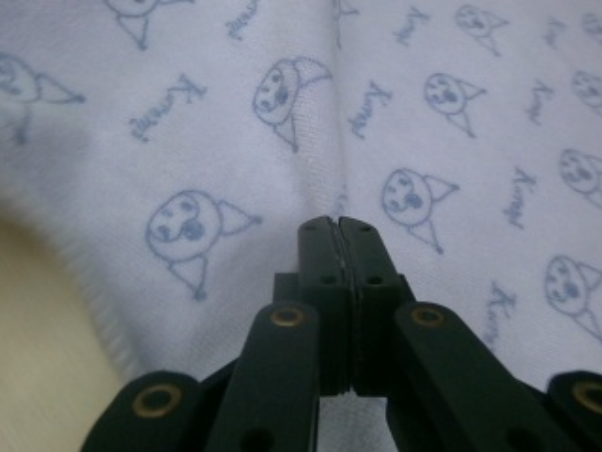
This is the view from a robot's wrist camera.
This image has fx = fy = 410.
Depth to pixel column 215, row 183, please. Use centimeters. 10.7 centimeters.
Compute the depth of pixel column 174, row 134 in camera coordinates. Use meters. 0.112 meters.
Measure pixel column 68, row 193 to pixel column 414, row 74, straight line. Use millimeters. 143 millimeters.
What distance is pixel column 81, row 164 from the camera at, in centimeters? 9.9 centimeters.
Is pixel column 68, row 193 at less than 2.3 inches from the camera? No.
